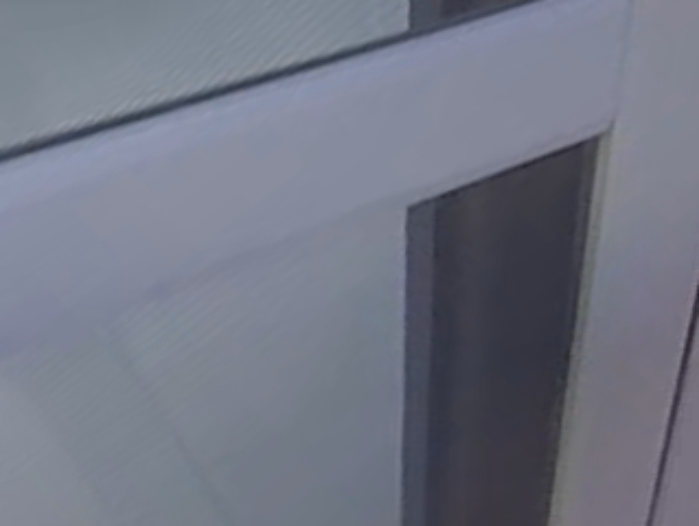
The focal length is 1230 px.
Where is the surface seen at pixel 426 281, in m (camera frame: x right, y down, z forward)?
(0.051, 0.012, 0.817)

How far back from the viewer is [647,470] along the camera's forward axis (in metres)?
0.912

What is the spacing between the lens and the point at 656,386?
0.855 meters

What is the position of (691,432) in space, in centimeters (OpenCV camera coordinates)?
(24.8, 12.4, 88.0)

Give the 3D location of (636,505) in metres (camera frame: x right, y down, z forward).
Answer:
(0.221, 0.187, 0.941)

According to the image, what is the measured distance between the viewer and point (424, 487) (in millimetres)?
977

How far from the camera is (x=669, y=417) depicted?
0.872 metres

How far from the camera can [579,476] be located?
0.929 meters

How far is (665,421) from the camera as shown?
34.47 inches

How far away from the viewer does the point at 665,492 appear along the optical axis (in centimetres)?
93.2

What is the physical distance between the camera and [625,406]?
873mm

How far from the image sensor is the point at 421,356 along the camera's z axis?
87.0cm
